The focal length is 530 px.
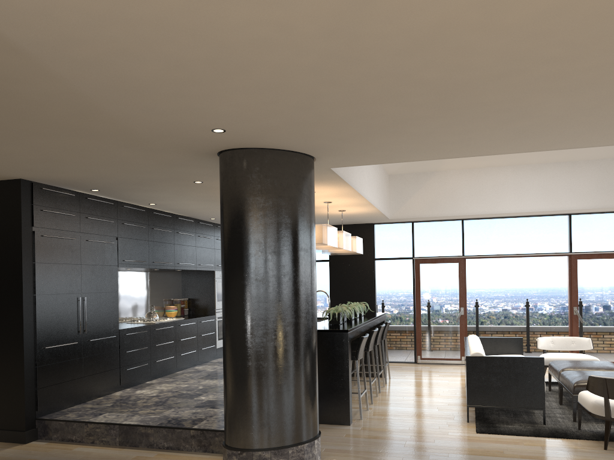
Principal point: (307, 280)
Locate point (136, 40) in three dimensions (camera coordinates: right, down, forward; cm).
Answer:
(-78, -111, 243)

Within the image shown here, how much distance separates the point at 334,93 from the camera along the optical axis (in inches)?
125

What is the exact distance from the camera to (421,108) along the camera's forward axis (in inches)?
137

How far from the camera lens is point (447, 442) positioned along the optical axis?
522cm

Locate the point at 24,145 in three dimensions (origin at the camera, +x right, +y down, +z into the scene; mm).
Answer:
(-2243, -1073, 4207)

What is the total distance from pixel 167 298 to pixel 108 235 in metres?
2.80

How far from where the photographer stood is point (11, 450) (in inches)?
206

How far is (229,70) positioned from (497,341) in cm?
618

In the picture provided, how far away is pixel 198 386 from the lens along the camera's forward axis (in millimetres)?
7195

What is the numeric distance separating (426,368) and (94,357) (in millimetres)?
5718

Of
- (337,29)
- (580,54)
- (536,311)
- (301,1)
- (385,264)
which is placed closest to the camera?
(301,1)

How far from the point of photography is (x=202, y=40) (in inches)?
96.3

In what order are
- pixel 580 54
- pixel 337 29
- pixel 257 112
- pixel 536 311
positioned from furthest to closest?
pixel 536 311
pixel 257 112
pixel 580 54
pixel 337 29

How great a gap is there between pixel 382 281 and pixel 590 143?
611 cm

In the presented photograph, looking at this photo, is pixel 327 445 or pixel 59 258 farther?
pixel 59 258

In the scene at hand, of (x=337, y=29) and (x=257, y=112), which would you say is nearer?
(x=337, y=29)

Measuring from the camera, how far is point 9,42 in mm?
2432

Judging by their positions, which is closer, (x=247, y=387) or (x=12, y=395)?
(x=247, y=387)

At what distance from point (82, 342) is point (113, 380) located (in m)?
0.79

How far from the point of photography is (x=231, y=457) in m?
4.45

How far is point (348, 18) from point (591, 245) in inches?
339

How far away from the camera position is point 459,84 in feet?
10.0

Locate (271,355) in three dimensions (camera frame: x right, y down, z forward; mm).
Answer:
(-299, 627, 4434)
